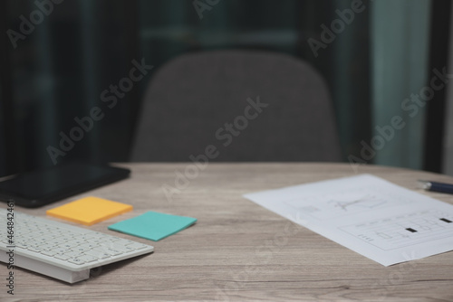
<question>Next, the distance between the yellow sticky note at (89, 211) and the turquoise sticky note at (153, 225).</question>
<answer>The estimated distance from the turquoise sticky note at (153, 225) to the yellow sticky note at (89, 211) is 0.098 m.</answer>
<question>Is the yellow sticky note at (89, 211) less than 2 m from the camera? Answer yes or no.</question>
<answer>Yes.</answer>
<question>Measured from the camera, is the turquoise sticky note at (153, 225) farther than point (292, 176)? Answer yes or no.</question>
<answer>No.</answer>
